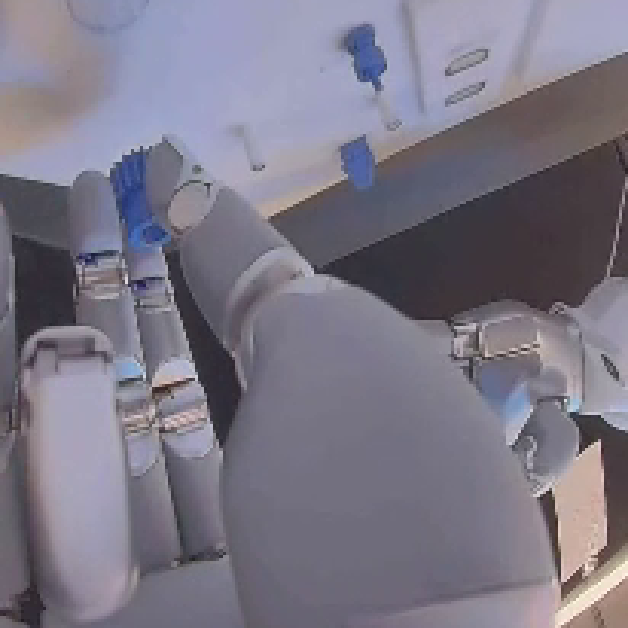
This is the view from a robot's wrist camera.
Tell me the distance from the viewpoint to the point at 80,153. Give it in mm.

155 millimeters.

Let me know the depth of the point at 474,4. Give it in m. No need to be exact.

0.15 meters.

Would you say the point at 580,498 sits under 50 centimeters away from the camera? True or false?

False.

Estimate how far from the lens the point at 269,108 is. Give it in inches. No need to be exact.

7 inches.

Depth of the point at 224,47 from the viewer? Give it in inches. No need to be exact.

5 inches.

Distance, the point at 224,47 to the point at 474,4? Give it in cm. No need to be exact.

10 centimeters.

